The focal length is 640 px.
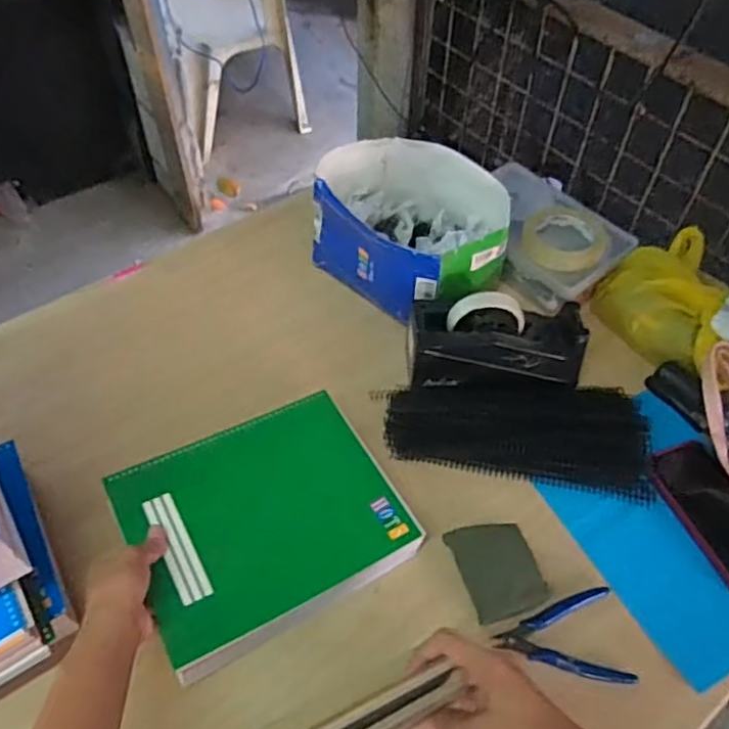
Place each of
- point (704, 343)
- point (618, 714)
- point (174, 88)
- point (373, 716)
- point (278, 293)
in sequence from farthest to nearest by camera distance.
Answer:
point (174, 88) > point (278, 293) > point (704, 343) > point (618, 714) > point (373, 716)

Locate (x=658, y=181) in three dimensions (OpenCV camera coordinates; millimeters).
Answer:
(382, -237, 839)

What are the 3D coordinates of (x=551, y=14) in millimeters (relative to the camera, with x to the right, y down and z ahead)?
(241, -450, 833)

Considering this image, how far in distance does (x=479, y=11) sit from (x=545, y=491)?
0.68 m

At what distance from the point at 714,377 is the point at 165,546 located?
61.5 centimetres

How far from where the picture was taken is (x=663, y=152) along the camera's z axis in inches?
32.09

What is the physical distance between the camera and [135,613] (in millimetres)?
509

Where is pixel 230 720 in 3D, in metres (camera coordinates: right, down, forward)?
(-0.118, 0.312, 0.559)

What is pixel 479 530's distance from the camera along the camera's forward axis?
2.167 feet

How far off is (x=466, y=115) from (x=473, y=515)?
67.4 cm

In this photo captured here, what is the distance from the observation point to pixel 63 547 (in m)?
0.68

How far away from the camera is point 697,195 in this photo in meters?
0.80

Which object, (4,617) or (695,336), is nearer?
(4,617)

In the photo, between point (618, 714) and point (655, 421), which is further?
point (655, 421)

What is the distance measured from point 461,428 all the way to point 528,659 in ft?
0.91

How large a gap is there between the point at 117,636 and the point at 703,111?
0.81 m

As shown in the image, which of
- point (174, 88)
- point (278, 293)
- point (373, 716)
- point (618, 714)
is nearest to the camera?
point (373, 716)

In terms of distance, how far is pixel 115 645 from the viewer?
467 mm

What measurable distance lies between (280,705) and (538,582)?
265mm

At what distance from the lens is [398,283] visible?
0.80 meters

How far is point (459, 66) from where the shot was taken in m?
1.03

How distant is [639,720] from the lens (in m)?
0.58
